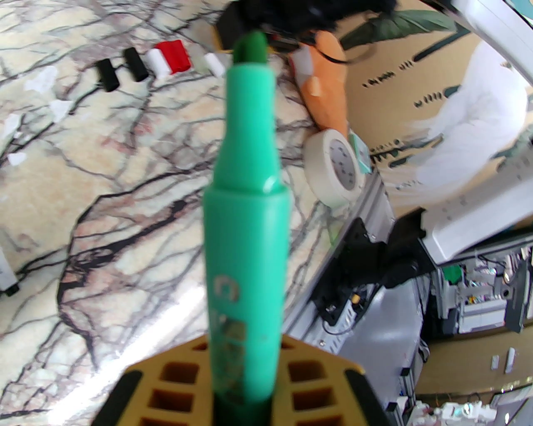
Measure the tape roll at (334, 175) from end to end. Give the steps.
True size: about 10.8 cm
Edge pixels: (316, 134), (346, 203)
Apparent size = sqrt((346 - 316)^2 + (203 - 134)^2) = 75 px
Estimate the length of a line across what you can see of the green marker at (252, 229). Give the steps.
True size: about 1.3 cm
Edge pixels: (204, 229), (289, 229)
Apparent size = 289 - 204 = 85 px
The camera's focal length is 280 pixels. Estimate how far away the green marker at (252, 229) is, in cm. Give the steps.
Distance from the camera = focal length * true size / apparent size = 280 * 1.3 / 85 = 4.3 cm
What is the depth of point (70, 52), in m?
0.187
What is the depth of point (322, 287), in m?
0.342
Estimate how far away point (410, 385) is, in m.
0.546
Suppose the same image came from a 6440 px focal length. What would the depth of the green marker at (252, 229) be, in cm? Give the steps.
Distance from the camera = focal length * true size / apparent size = 6440 * 1.3 / 85 = 98.5 cm
